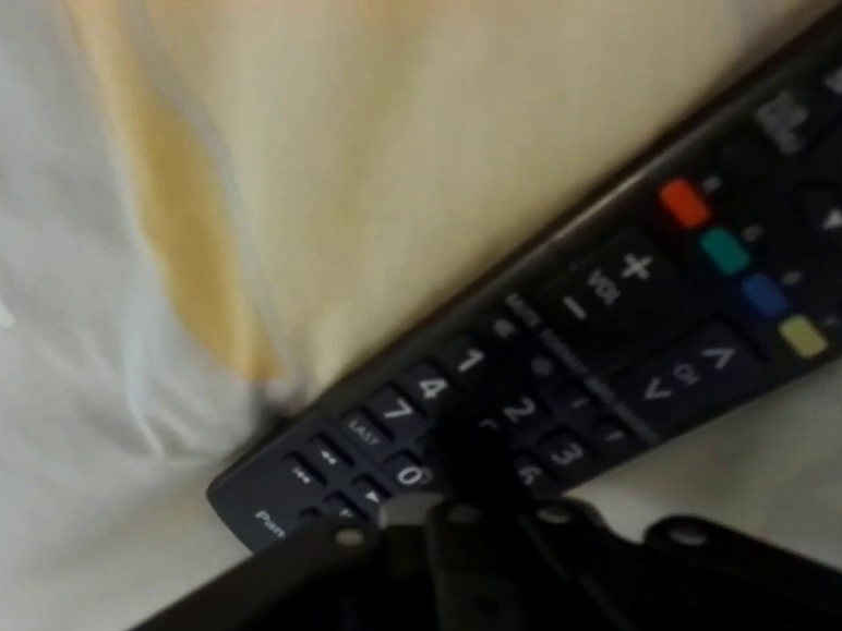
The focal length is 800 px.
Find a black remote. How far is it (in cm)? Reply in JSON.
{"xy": [796, 227], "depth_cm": 12.2}
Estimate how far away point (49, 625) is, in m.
0.256
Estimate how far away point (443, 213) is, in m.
0.152
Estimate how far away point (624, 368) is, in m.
0.143
